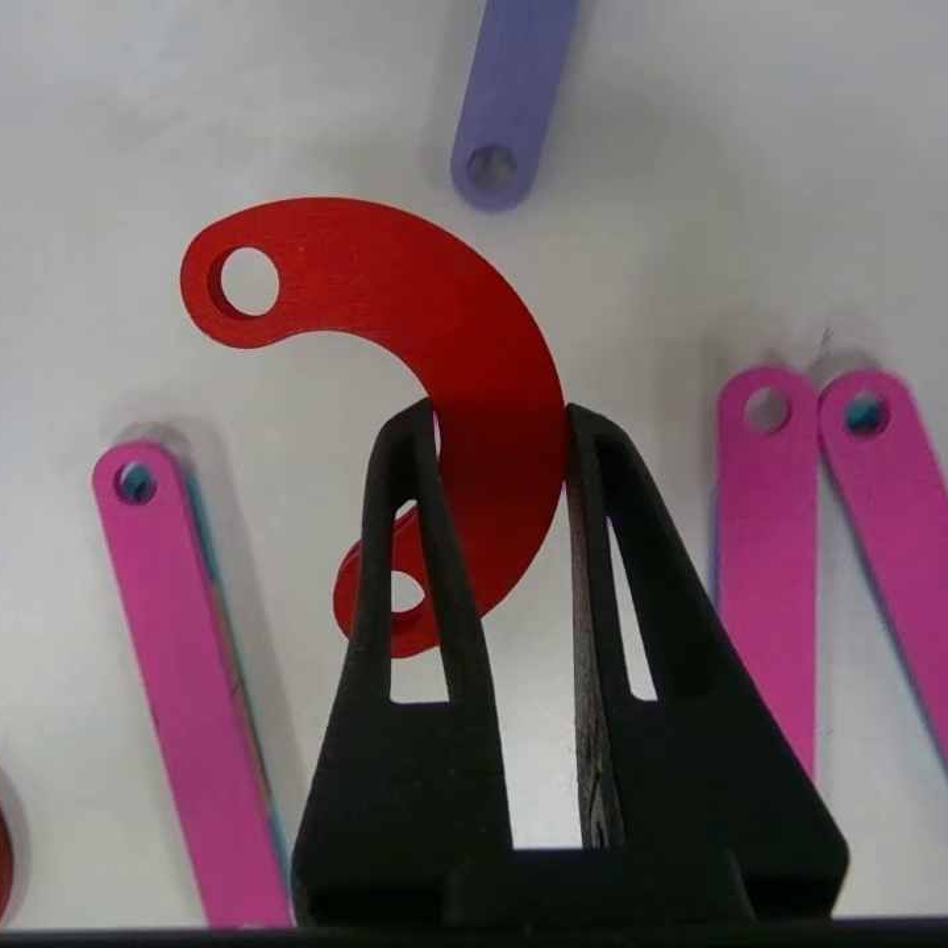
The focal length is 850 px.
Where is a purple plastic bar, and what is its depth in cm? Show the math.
Location: (510, 83)
Edges: (466, 89), (552, 110)
Size in the image = sqrt((552 - 466)^2 + (110 - 89)^2) = 89 px
True size ≈ 1.8 cm
Distance = focal length * true size / size in the image = 850 * 1.8 / 89 = 17.2 cm
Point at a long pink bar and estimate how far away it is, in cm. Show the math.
Location: (153, 537)
Edges: (148, 700), (235, 677)
Size in the image = sqrt((235 - 148)^2 + (700 - 677)^2) = 90 px
True size ≈ 2.1 cm
Distance = focal length * true size / size in the image = 850 * 2.1 / 90 = 19.8 cm
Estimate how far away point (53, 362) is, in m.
0.19
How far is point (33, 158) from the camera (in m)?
0.19
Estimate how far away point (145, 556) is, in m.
0.19
